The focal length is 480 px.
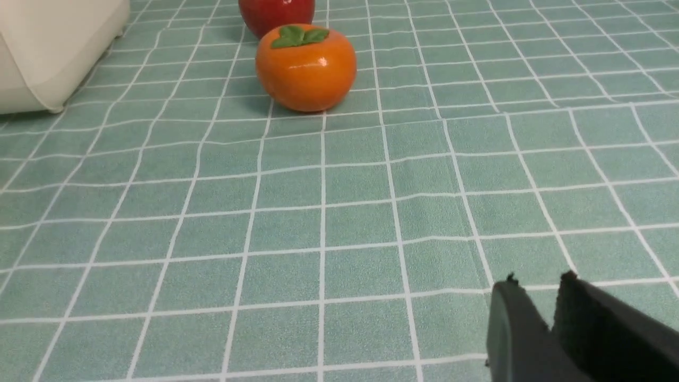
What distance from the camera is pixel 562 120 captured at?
1.243 feet

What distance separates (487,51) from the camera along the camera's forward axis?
1.568ft

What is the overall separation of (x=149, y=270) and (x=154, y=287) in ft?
0.050

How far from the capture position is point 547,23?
1.695 feet

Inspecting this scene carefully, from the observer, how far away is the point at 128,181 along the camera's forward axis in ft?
1.191

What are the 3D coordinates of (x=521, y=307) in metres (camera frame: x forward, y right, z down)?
(0.095, 0.034, 0.021)

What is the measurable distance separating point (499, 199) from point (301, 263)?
136mm

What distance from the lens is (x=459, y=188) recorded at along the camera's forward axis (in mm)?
328

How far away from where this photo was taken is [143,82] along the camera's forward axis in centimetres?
48.4

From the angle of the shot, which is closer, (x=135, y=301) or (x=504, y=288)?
(x=504, y=288)

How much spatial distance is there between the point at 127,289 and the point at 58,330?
40mm

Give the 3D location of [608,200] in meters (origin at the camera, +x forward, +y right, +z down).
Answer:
(0.309, 0.165, 0.000)

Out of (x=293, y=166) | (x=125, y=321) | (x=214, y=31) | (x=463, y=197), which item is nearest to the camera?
(x=125, y=321)

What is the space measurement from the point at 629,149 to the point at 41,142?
46.8 centimetres

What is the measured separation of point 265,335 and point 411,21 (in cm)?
41.8

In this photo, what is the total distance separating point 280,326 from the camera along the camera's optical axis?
0.845 ft

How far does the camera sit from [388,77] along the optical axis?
0.455 meters

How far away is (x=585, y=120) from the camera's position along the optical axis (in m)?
0.376

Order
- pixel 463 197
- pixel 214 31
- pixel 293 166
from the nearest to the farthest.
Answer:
1. pixel 463 197
2. pixel 293 166
3. pixel 214 31

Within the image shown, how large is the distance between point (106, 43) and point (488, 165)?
1.384 feet

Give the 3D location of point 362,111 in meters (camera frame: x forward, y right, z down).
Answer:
(0.414, 0.011, -0.076)

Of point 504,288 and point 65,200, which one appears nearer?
point 504,288

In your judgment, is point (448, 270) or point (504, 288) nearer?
point (504, 288)
